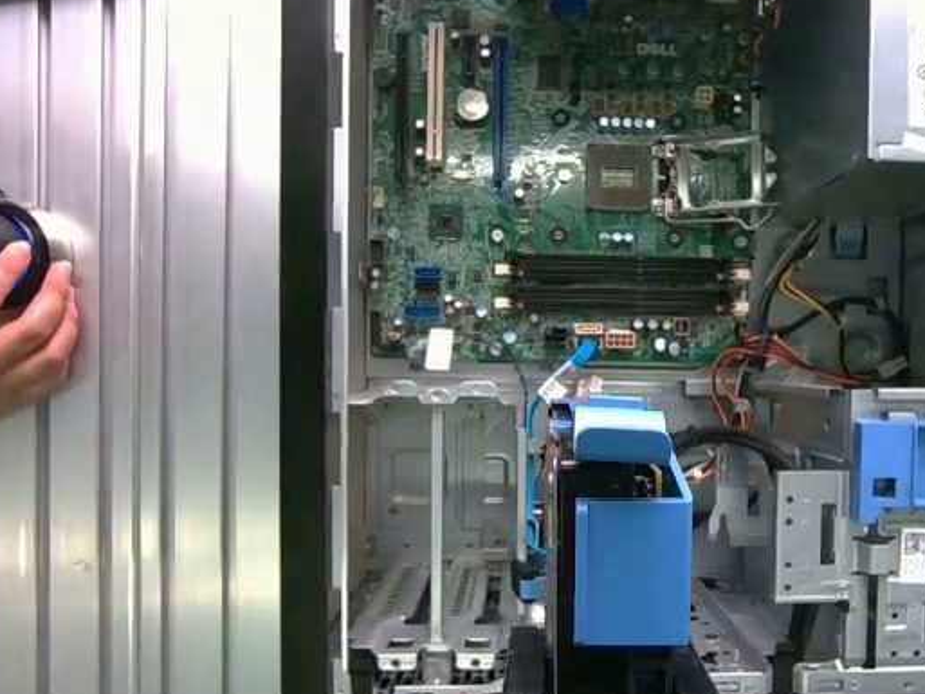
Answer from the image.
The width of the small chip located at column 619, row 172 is 4 cm.
